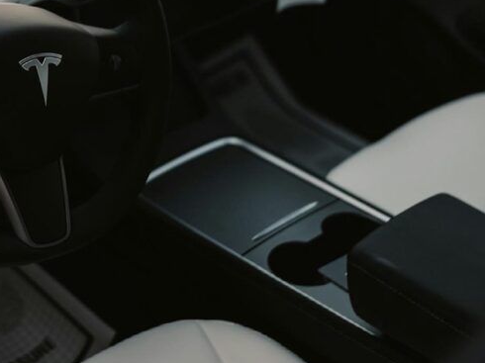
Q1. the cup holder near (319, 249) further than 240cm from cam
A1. no

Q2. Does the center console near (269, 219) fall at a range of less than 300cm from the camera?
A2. yes

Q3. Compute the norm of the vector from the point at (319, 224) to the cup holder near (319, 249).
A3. 4cm

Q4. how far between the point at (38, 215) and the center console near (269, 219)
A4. 31cm

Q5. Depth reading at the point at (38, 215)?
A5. 181cm

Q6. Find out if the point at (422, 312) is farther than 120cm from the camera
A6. yes

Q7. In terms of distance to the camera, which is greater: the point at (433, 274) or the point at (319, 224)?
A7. the point at (319, 224)

